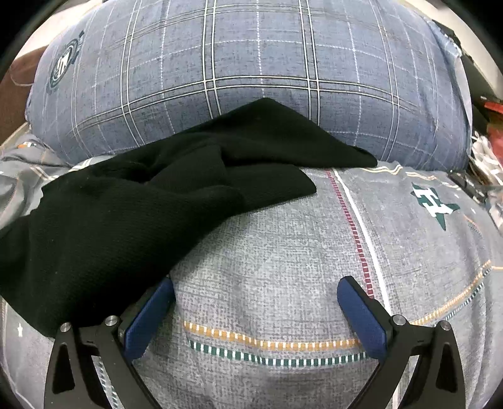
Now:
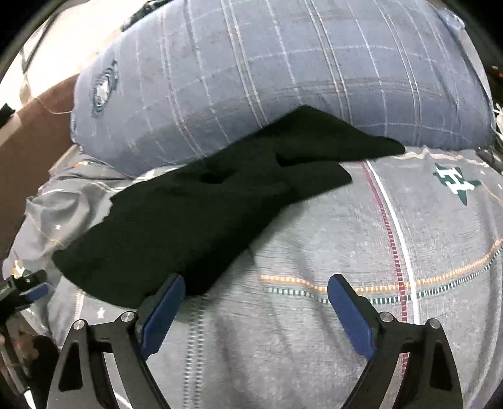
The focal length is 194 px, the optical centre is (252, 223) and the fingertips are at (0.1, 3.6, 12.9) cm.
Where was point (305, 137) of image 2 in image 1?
[262, 134]
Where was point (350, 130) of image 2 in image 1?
[317, 132]
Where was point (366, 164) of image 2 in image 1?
[333, 173]
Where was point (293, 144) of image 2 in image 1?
[246, 141]
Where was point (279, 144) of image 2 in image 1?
[229, 140]
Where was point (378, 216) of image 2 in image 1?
[350, 241]
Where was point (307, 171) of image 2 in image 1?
[261, 175]
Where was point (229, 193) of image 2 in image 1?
[159, 195]
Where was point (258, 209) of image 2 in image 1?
[195, 216]
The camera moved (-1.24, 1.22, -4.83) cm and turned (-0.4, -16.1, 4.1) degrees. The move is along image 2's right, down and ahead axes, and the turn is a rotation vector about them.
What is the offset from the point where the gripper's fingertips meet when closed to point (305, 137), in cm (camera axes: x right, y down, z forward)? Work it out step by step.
Same point in image 1: (262, 134)
Lens distortion: too large to triangulate
Depth ≈ 25.5 cm
Right of the camera ≈ 7.6 cm
Down from the camera ≈ -12.4 cm
Offset = (right, down, depth) - fingertips = (7.6, -12.4, 25.5) - (0.1, 3.6, 12.9) = (7.5, -16.0, 12.6) cm
Between the fingers? no
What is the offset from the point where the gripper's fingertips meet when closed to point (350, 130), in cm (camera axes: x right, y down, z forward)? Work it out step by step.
Same point in image 1: (317, 132)
Lens distortion: too large to triangulate
Depth ≈ 23.3 cm
Right of the camera ≈ 14.3 cm
Down from the camera ≈ -13.6 cm
Offset = (right, down, depth) - fingertips = (14.3, -13.6, 23.3) - (0.1, 3.6, 12.9) = (14.2, -17.2, 10.4) cm
Between the fingers? no
